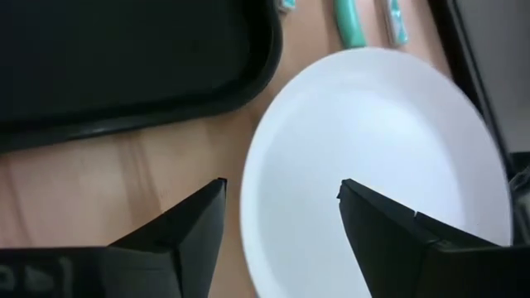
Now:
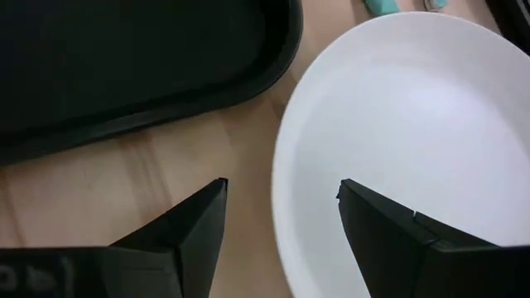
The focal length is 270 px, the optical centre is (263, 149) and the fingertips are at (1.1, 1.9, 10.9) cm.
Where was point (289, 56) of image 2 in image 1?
[268, 76]
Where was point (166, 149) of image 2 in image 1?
[155, 147]
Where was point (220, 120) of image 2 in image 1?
[203, 125]
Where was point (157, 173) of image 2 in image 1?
[146, 167]
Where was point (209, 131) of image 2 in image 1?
[194, 134]
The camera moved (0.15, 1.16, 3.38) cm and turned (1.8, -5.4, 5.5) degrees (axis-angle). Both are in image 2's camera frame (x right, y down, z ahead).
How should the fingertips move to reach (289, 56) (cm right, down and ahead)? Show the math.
Match in image 1: (268, 76)
Lens distortion: small
With the camera's turn undone = (268, 76) rotated by (-1.8, 5.4, -5.5) degrees = (287, 83)
Parallax in y = 83 - 56 = 27 px
Pixels from centre = 83 - 149 = -66 px
Depth = (focal length · move down - pixels from centre · move ahead) / parallax = (270 · 1.16 - (-66) · 3.38) / 27 = (313.2 - (-223.08)) / 27 = 536.28 / 27 = 19.9 cm
Right of the camera = (x - centre x) · depth / focal length = (289 - 263) · 19.9 / 270 = 1.9 cm
Down from the camera = (y - centre y) · depth / focal length = (56 - 149) · 19.9 / 270 = -6.9 cm
From the fingertips = (right, down, depth) - fingertips = (1.9, -6.9, 19.9) - (1.1, 1.9, 10.9) = (0.8, -8.8, 9.0) cm
If I closed now, would that point be between the fingertips? no
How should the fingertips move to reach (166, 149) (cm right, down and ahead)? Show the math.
Match in image 1: (155, 147)
Lens distortion: small
With the camera's turn undone = (155, 147) rotated by (-1.8, 5.4, -5.5) degrees = (184, 164)
Parallax in x = 184 - 166 = 18 px
Pixels from centre = 184 - 263 = -79 px
Depth = (focal length · move right - pixels from centre · move ahead) / parallax = (270 · 0.15 - (-79) · 3.38) / 18 = (40.5 - (-267.02)) / 18 = 307.52 / 18 = 17.1 cm
Right of the camera = (x - centre x) · depth / focal length = (166 - 263) · 17.1 / 270 = -6.1 cm
Down from the camera = (y - centre y) · depth / focal length = (149 - 149) · 17.1 / 270 = 0.0 cm
From the fingertips = (right, down, depth) - fingertips = (-6.1, 0.0, 17.1) - (1.1, 1.9, 10.9) = (-7.2, -1.9, 6.2) cm
If I closed now, would that point be between the fingertips? no
